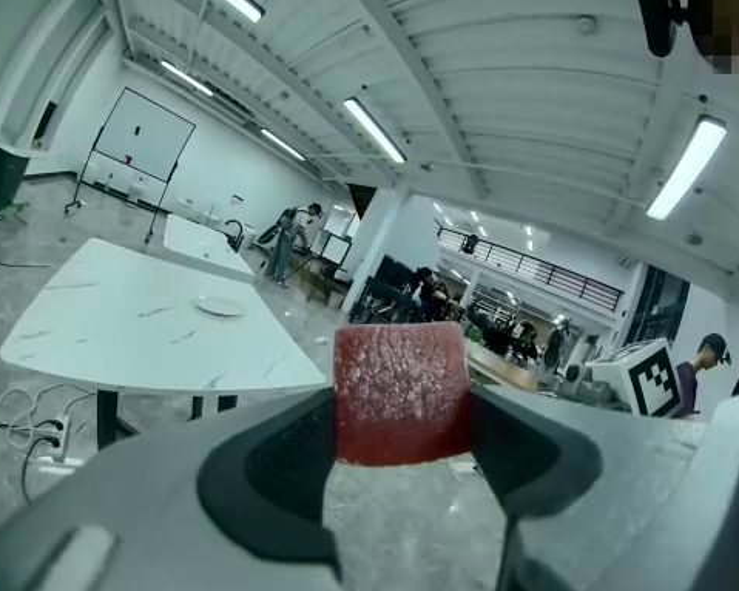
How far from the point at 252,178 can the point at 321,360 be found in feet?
14.63

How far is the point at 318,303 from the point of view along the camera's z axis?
4271 mm

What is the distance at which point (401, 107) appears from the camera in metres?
2.27

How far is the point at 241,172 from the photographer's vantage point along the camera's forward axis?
14.495 ft

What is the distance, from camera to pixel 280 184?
4933 millimetres

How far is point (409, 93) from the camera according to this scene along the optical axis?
197.7cm

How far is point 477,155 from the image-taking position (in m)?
2.44

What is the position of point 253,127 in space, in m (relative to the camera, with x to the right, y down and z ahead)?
(-2.572, -3.477, 4.021)

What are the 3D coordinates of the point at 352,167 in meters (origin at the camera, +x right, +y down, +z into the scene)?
(-0.425, -2.796, 4.665)

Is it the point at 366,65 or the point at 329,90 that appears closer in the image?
the point at 366,65

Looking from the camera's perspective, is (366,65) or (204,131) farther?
(204,131)

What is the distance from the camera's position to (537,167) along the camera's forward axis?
2.02 m

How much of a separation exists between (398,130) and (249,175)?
3558mm

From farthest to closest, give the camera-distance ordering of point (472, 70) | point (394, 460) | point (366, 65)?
point (366, 65), point (472, 70), point (394, 460)

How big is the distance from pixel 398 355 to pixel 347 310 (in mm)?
4396

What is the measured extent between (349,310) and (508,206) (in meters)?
3.27

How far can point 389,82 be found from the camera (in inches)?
76.23

